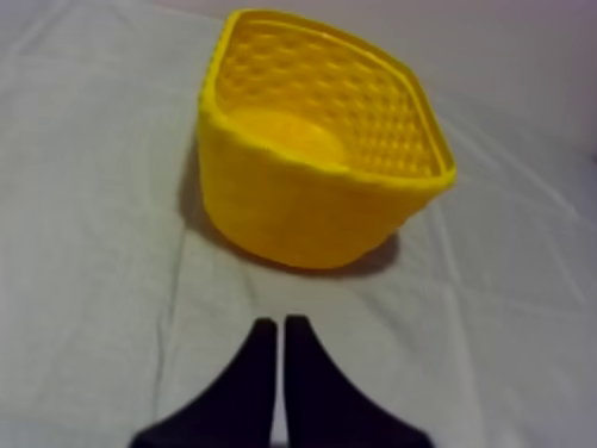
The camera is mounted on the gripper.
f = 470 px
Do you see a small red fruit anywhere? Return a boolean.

False

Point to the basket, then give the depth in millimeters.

<309, 161>, 239 mm

